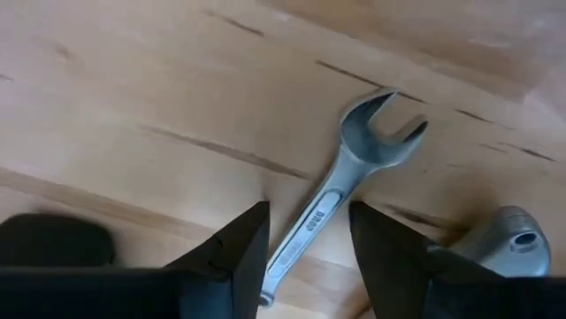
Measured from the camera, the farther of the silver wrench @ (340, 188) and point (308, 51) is the silver wrench @ (340, 188).
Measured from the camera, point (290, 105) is 0.077 m away.
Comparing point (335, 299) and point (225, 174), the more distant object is point (335, 299).
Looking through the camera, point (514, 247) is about 0.089 m away.
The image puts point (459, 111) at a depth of 0.073 m.
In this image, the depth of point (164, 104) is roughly 0.081 m.
